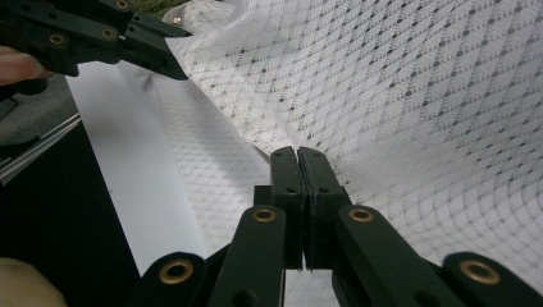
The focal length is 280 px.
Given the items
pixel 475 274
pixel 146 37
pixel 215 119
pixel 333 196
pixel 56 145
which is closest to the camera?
pixel 475 274

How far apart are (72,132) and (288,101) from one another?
0.34m

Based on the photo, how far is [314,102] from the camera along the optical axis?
161mm

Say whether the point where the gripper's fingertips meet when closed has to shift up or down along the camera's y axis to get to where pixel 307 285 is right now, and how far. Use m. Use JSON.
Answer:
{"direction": "down", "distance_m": 0.059}

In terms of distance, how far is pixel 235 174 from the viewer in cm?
18.2

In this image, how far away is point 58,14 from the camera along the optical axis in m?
0.14

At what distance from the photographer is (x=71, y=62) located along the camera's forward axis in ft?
0.46

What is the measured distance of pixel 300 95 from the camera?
162 mm

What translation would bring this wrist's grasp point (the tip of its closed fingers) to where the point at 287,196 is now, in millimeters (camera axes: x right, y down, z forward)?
(-4, 6, -34)

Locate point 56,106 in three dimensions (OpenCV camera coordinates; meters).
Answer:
(-0.992, -0.216, 1.280)

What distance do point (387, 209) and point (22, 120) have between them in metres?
1.66

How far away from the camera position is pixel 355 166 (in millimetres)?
158

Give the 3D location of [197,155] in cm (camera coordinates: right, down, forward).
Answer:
(-5.1, 0.2, 19.6)

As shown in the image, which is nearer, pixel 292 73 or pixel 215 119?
pixel 292 73

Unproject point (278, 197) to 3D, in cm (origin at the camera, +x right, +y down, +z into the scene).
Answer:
(0.2, 1.3, 7.9)

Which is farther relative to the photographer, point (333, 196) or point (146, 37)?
point (146, 37)

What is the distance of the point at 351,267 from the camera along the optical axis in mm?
66

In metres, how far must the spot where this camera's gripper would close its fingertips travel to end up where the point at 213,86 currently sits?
0.07

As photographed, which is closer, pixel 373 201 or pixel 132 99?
pixel 373 201

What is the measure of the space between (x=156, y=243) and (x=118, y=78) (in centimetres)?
17.4

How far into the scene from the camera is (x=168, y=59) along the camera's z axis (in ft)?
0.55

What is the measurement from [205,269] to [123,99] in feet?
0.77

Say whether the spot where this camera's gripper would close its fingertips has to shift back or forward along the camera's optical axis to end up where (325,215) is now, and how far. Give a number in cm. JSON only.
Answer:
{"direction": "back", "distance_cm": 3.5}

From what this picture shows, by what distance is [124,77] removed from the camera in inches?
10.29

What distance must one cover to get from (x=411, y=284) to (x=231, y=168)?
14.8cm

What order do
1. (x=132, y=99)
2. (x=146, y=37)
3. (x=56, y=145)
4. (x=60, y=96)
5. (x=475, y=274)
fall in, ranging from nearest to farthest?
(x=475, y=274)
(x=146, y=37)
(x=132, y=99)
(x=56, y=145)
(x=60, y=96)

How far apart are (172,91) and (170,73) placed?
5.9 cm
